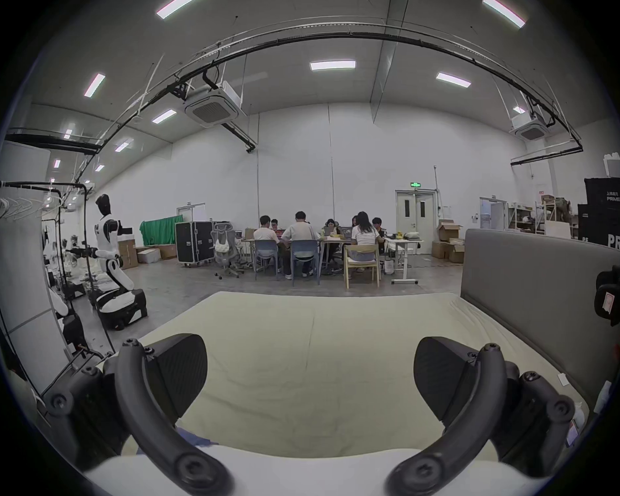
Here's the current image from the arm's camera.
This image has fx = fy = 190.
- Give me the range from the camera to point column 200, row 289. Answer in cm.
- Somewhere near 299.9 centimetres.
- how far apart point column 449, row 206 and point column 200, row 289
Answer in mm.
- Somewhere around 7602 millimetres.
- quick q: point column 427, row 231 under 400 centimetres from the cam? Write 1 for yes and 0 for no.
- 0
